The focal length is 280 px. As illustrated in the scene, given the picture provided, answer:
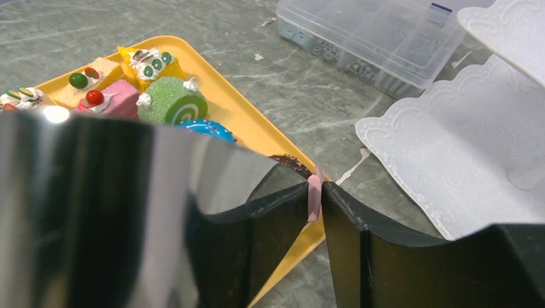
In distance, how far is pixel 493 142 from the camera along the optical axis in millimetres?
285

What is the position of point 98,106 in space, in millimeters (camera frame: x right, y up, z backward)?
(-154, 42, -251)

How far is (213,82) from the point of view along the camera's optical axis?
0.32 m

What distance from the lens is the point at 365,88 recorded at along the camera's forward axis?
32.8 centimetres

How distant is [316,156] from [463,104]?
0.18 m

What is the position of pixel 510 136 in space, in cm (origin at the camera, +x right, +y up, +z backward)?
(25.1, 1.8, -28.9)

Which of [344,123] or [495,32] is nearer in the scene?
[495,32]

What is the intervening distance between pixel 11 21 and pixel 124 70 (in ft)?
0.71

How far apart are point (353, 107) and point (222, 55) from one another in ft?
0.57

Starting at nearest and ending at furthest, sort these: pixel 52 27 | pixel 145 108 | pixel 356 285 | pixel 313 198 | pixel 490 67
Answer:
pixel 356 285, pixel 313 198, pixel 145 108, pixel 490 67, pixel 52 27

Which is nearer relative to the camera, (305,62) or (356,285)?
(356,285)

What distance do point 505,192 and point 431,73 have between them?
0.13m

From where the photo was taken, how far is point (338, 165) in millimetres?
272

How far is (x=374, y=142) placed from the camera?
0.27m

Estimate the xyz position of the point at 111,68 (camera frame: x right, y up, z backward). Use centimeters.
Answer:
(-16.2, 8.6, -28.4)

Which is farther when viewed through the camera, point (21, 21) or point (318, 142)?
point (21, 21)

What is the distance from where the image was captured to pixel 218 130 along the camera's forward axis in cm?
25.0

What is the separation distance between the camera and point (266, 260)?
0.09 metres

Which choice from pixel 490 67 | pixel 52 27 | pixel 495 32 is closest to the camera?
pixel 495 32

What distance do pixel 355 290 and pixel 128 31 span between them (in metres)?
0.42

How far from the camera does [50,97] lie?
27.7 centimetres

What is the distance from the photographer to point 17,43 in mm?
356

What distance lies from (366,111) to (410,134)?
0.05m
